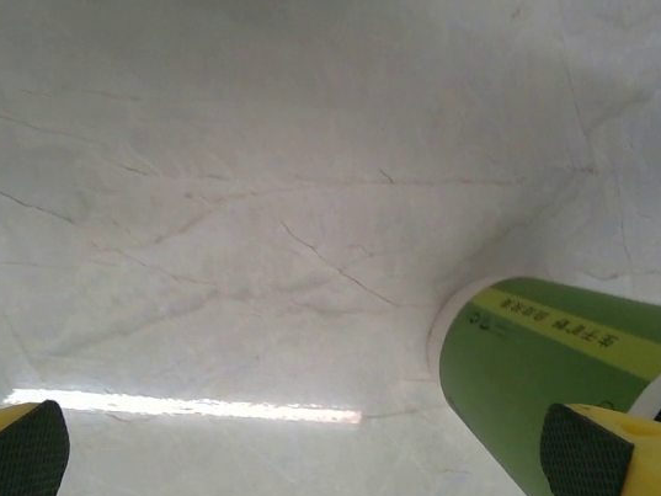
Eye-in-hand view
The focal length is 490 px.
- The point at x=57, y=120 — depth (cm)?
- 14.6 cm.
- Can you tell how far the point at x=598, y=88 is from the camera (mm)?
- 211 mm.
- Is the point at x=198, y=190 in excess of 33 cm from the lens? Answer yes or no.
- No.
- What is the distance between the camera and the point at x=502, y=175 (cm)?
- 20.4 cm.
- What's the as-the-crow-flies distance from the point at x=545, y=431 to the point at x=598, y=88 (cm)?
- 17.0 cm.
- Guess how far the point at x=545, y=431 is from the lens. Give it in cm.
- 9.6 cm.
